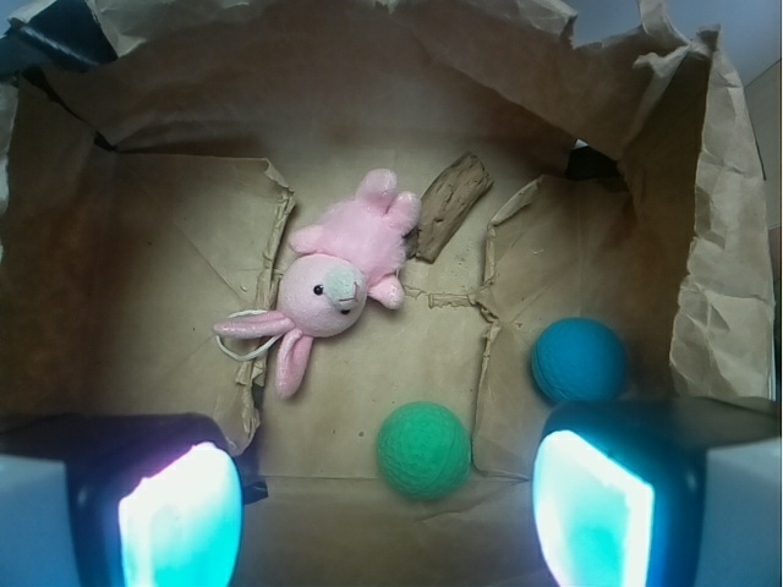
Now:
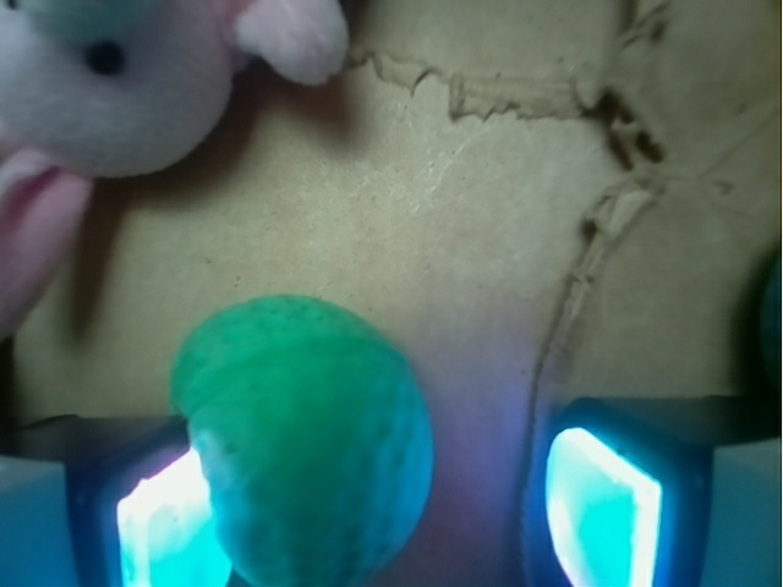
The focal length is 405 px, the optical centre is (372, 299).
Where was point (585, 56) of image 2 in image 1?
[471, 284]
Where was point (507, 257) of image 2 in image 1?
[451, 353]
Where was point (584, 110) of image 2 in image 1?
[471, 304]
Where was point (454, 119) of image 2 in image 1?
[430, 307]
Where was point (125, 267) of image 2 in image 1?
[313, 366]
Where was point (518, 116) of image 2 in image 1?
[451, 306]
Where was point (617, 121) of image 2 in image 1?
[482, 309]
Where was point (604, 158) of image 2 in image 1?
[480, 319]
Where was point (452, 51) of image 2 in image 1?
[427, 285]
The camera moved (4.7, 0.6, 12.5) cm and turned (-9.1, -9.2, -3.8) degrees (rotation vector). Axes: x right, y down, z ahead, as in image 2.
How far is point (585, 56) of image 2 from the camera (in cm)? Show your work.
Same point in image 1: (471, 284)
Lens distortion: too large to triangulate
Depth ≈ 6.3 cm
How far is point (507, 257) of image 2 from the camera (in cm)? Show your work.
Same point in image 1: (451, 353)
Lens distortion: small
Corrected for the turn = (451, 353) rotated by (9.1, 9.2, 3.8) degrees = (518, 297)
Shift in y = 297 - 257 = 40 px
Pixels from centre = 297 - 299 = -2 px
Depth = (focal length · move down - pixels from centre · move ahead) / shift = (405 · 0.6 - (-2) · 12.5) / 40 = (243 - (-25)) / 40 = 268 / 40 = 6.7 cm
